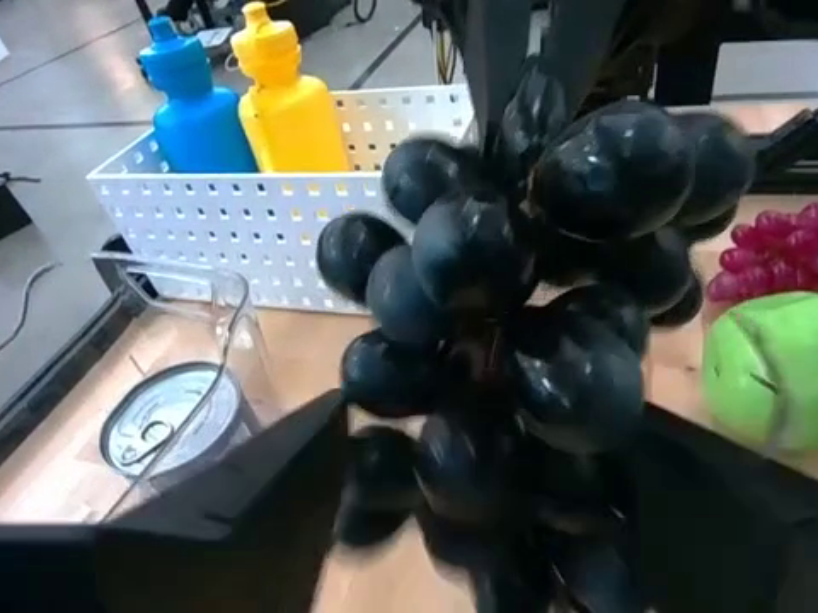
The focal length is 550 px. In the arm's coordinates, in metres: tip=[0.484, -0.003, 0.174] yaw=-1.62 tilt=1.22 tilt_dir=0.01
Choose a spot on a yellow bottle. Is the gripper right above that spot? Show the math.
Yellow bottle: at (288, 108)
Going straight down, the gripper lands at: (478, 407)
Gap right in the picture ≈ -0.123 m
Gap up in the picture ≈ 0.338 m
Picture right, in the arm's axes = (cos(yaw), sin(yaw)) = (cos(-1.62), sin(-1.62)) = (-0.049, -0.999)
Picture up, in the arm's axes = (-sin(yaw), cos(yaw)) = (0.999, -0.049)
Move = gap right × picture right + gap up × picture up = -0.123 × (-0.049, -0.999) + 0.338 × (0.999, -0.049) = (0.344, 0.106) m
Target = tip + move = (0.484, -0.003) + (0.344, 0.106) = (0.828, 0.103) m
Length of the move = √(0.344² + 0.106²) = 0.360 m
Lined up (within 0.02 m)? 0.360 ≥ 0.02, so no
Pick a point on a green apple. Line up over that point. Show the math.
Green apple: at (794, 348)
Going straight down, the gripper lands at: (478, 407)
Gap right in the picture ≈ 0.144 m
Gap up in the picture ≈ 0.111 m
Picture right, in the arm's axes = (cos(yaw), sin(yaw)) = (cos(-1.62), sin(-1.62)) = (-0.049, -0.999)
Picture up, in the arm's axes = (-sin(yaw), cos(yaw)) = (0.999, -0.049)
Move = gap right × picture right + gap up × picture up = 0.144 × (-0.049, -0.999) + 0.111 × (0.999, -0.049) = (0.104, -0.149) m
Target = tip + move = (0.484, -0.003) + (0.104, -0.149) = (0.588, -0.152) m
Length of the move = √(0.104² + (-0.149)²) = 0.182 m
Lined up to begin with (within 0.02 m)? 0.182 ≥ 0.02, so no
